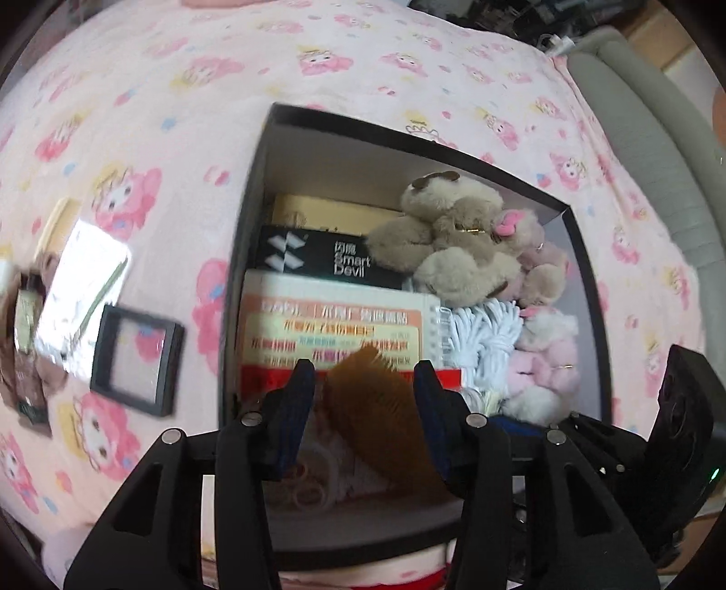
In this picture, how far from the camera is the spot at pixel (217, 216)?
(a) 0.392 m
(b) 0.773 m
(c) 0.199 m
(c)
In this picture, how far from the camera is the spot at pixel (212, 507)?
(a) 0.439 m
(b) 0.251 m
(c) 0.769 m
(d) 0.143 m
(d)
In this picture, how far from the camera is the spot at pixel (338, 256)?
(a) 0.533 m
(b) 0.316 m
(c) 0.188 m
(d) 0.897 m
(c)
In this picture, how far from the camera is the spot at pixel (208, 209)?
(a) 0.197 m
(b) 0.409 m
(a)
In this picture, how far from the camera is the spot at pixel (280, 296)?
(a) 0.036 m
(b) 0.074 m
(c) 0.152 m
(c)
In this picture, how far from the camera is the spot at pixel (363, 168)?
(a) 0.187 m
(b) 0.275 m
(a)
